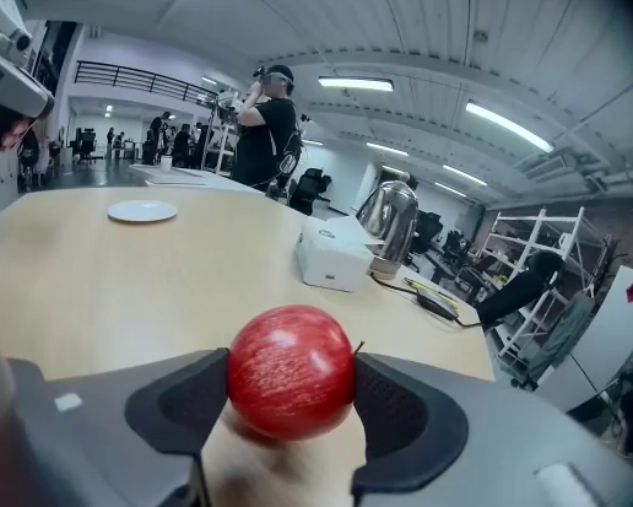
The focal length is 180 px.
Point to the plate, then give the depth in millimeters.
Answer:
(144,209), 308 millimeters

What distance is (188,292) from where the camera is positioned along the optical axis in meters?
0.170

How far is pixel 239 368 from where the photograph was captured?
0.074 m

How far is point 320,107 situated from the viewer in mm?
3946

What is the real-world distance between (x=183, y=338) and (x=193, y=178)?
0.790 meters

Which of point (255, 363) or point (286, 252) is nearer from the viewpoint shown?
point (255, 363)

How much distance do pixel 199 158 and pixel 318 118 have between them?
3324 mm

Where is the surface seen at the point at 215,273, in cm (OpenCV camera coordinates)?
(-13.3, 2.5, 22.0)

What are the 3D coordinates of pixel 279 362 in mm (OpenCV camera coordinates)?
(-15, 46, 70)

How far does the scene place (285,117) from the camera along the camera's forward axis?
1102mm

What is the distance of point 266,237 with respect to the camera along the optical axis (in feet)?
1.312

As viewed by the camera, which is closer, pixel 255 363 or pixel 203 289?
pixel 255 363

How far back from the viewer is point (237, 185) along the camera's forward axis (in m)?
0.946

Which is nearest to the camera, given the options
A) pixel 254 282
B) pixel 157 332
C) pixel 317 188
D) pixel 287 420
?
pixel 287 420

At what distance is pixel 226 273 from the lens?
9.08 inches

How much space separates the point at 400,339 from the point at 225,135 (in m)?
3.283

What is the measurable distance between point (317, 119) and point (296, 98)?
3.099ft

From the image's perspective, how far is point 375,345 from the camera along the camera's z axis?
20.4 cm

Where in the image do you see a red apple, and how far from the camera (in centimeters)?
(291, 368), 6.8 centimeters
